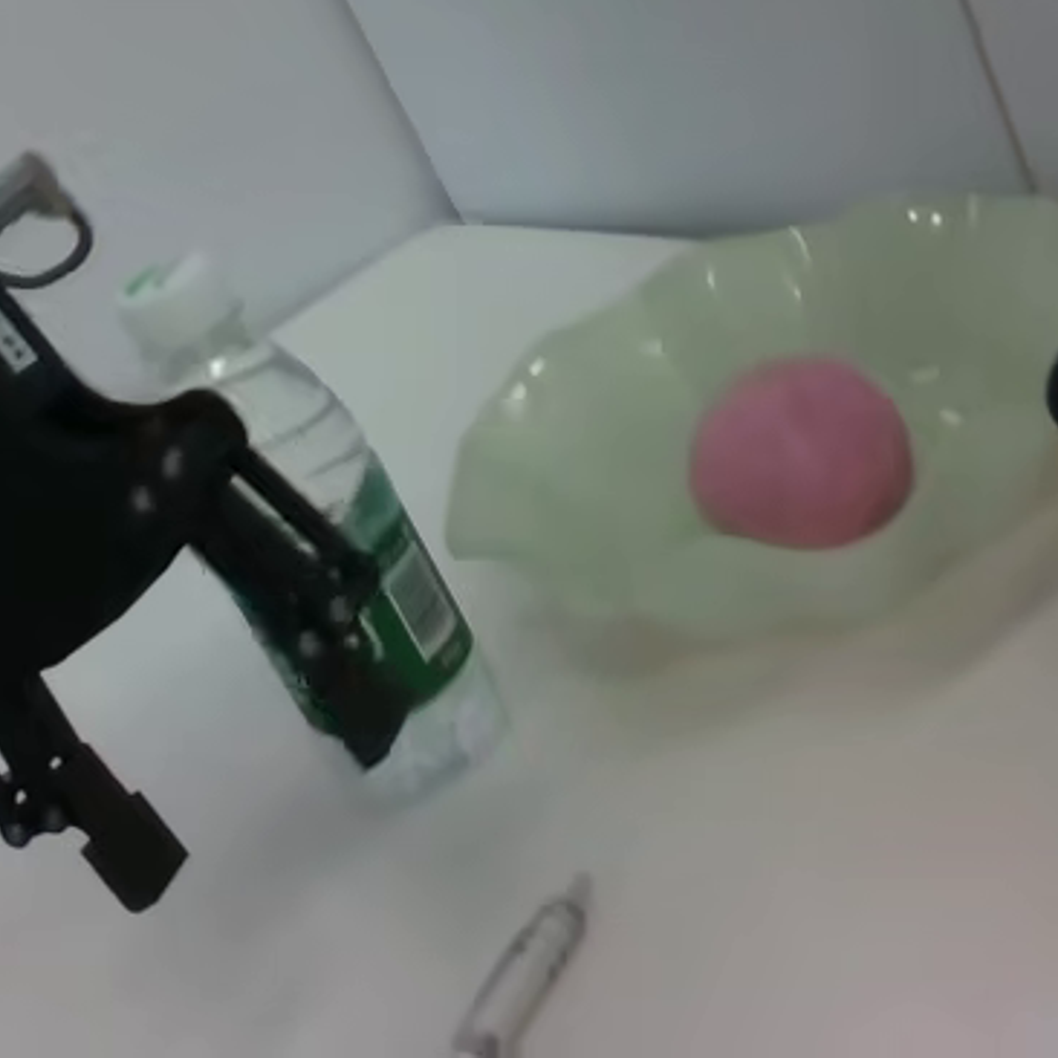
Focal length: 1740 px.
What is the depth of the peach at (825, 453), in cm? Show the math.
Physical span ≈ 6.3 cm
Endpoints: (692, 453), (912, 453)
Span in pixels = 912 − 692 = 220 px
Distance = focal length × physical span / span in pixels = 1740 × 6.3 / 220 = 49.8 cm
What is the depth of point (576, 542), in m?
0.582
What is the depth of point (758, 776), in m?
0.469
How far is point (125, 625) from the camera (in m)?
0.736
